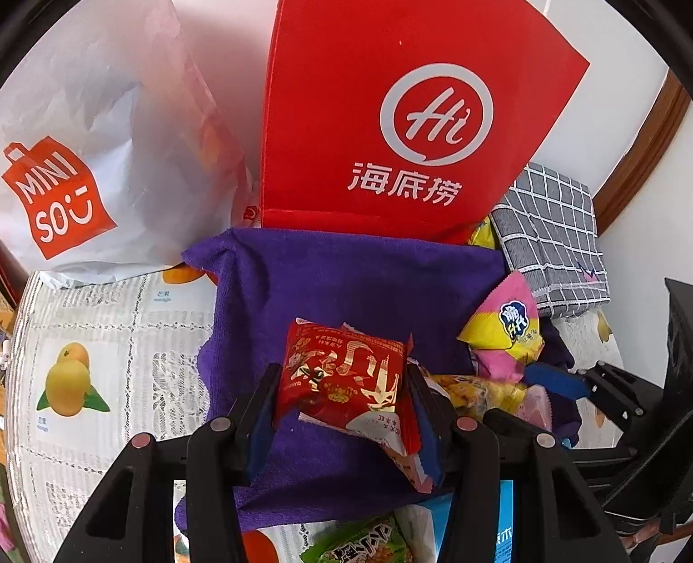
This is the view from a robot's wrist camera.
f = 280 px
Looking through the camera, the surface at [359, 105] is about 14.8cm away.
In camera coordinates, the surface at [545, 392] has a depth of 20.2cm.
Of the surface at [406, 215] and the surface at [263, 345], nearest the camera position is the surface at [263, 345].
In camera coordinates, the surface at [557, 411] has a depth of 19.7cm.
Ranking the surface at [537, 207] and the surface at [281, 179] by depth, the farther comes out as the surface at [537, 207].
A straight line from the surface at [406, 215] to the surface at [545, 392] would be 21.8cm long.
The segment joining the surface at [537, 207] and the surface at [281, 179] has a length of 35.4cm.
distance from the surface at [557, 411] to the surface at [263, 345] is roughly 28.6cm
